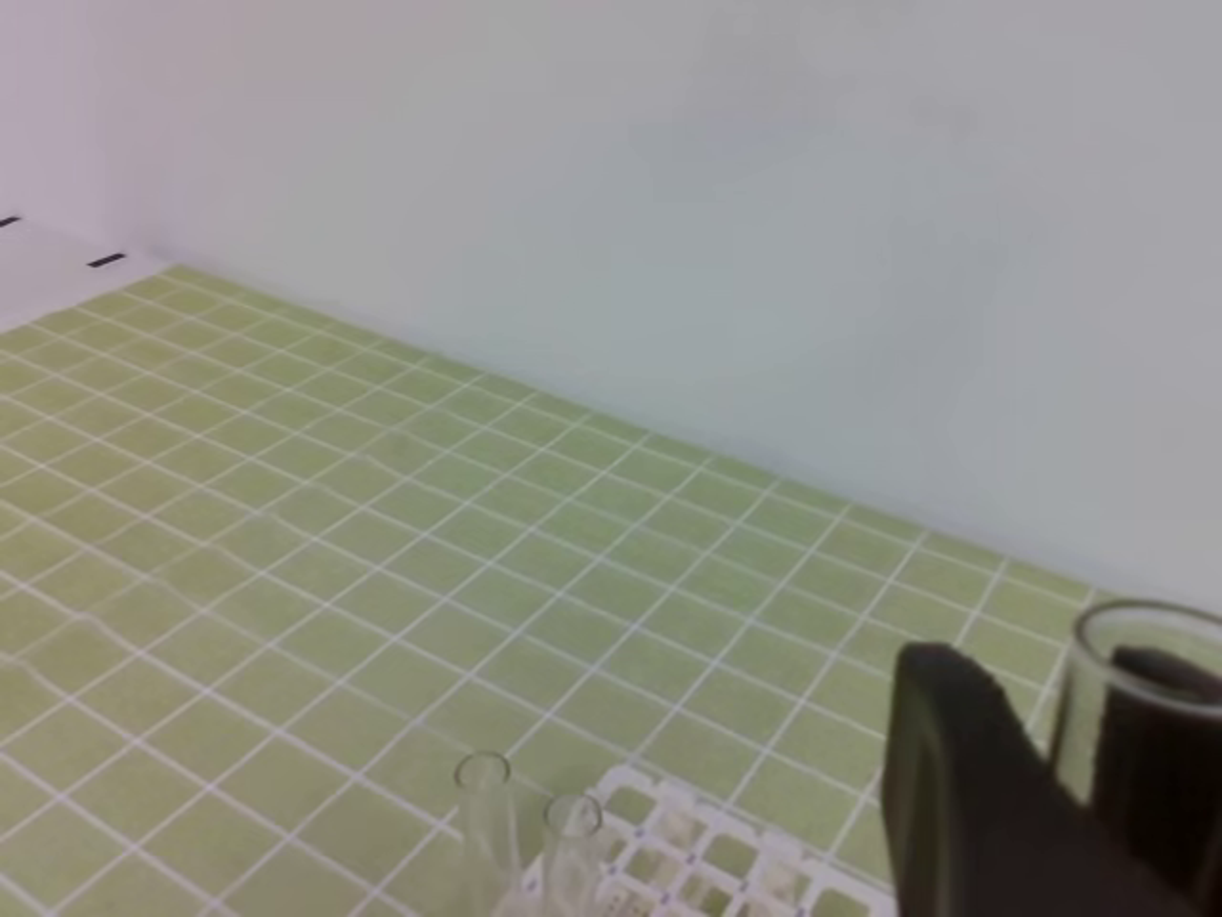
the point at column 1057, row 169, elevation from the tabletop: 21.6 cm
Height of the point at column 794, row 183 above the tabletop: 18.1 cm
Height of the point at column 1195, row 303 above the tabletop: 16.7 cm
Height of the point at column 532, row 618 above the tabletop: 0.0 cm
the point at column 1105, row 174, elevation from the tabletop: 21.8 cm
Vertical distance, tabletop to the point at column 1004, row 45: 26.8 cm
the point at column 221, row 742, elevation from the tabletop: 0.0 cm
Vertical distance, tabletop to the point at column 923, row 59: 25.5 cm
